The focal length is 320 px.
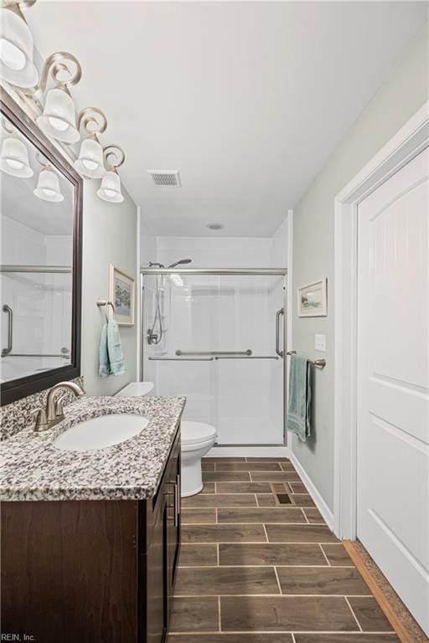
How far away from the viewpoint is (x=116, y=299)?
2.23 m

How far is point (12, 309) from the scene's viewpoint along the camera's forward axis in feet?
3.48

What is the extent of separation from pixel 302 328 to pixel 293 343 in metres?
0.31

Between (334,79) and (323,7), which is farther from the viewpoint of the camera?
(334,79)

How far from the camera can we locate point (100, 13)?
1.12 meters

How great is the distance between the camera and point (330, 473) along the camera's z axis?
1.99m

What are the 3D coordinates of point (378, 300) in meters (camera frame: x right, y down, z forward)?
(0.83, -0.10, 1.61)

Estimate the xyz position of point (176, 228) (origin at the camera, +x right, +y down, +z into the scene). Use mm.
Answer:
(-434, -1054, 3613)

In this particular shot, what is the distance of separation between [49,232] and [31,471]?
3.11ft

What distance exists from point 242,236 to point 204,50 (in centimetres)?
271

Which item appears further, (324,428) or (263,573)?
(324,428)

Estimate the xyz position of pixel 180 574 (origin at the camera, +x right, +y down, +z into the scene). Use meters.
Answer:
(-0.17, 1.26, 1.58)

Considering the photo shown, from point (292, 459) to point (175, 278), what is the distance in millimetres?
2074

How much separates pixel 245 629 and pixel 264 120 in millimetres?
2373

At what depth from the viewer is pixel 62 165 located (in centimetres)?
143

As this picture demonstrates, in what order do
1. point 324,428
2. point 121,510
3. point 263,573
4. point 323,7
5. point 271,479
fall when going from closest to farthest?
point 121,510 → point 323,7 → point 263,573 → point 324,428 → point 271,479

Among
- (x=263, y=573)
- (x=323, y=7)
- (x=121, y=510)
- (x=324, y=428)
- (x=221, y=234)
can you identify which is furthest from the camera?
(x=221, y=234)

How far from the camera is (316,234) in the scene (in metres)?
2.31

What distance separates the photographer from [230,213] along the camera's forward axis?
3098mm

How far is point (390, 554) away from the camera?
1498 millimetres

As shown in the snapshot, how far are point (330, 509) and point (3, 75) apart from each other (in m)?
2.51

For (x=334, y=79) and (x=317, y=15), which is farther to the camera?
(x=334, y=79)

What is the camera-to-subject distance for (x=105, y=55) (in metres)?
1.29
